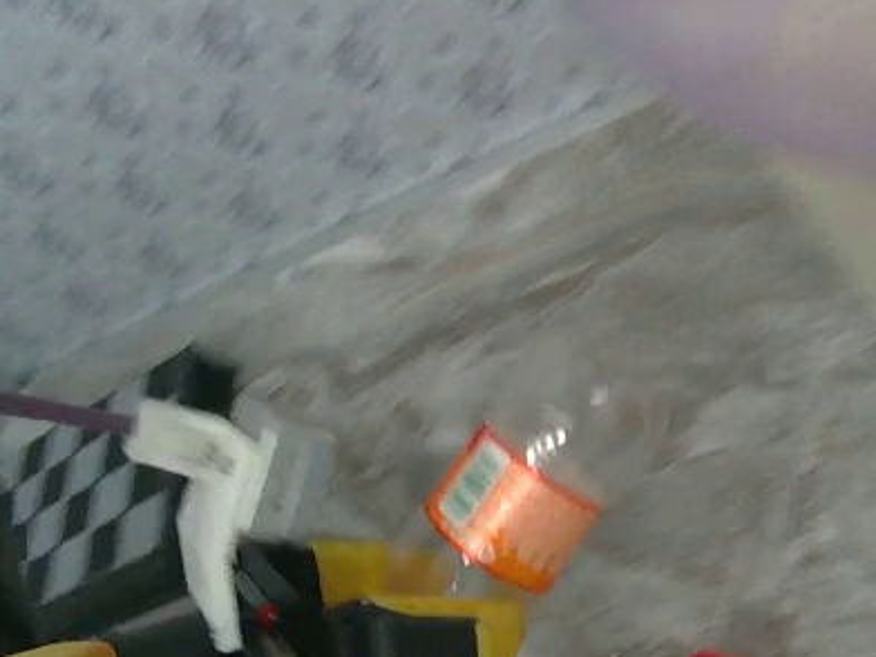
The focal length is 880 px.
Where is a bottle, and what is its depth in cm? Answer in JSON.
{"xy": [570, 432], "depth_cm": 47.5}
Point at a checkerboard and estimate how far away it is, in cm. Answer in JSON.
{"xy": [94, 515], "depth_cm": 63.0}
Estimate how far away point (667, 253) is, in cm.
49.3
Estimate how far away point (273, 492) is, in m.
0.28
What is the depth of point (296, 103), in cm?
61.3
